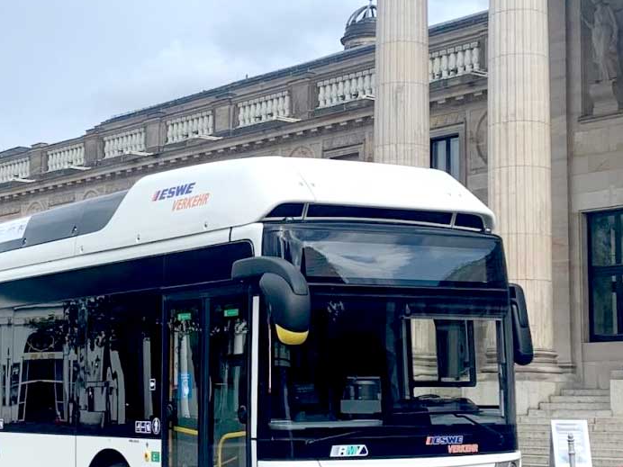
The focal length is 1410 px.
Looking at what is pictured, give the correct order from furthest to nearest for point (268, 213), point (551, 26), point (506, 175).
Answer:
point (551, 26) > point (506, 175) > point (268, 213)

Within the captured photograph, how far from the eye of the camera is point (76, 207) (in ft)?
44.9

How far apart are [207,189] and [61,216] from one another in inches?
111

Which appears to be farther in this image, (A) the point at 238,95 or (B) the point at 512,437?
(A) the point at 238,95

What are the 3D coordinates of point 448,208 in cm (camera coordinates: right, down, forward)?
(112, -20, 1159)

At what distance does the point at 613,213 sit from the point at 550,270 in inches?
181

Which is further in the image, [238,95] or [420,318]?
[238,95]

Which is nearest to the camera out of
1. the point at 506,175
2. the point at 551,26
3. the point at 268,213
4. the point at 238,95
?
the point at 268,213

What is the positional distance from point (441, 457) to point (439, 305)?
3.88 feet

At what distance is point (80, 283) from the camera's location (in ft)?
42.8

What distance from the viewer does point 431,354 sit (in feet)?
36.2

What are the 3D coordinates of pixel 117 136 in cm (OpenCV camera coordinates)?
(-615, -308, 4442)

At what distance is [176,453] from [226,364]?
1034mm

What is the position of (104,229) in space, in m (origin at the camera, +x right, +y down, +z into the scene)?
(-1.91, -0.03, 12.93)

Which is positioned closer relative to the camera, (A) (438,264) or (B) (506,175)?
(A) (438,264)

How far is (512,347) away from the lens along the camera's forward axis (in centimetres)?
1142

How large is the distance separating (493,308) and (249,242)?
2.10 metres

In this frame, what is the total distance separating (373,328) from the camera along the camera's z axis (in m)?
10.6

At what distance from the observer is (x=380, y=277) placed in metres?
10.8

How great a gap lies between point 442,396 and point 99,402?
10.9 ft

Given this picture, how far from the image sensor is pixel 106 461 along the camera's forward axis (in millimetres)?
12364

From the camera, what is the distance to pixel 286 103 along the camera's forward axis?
38.1 m

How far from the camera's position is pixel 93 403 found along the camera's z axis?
494 inches
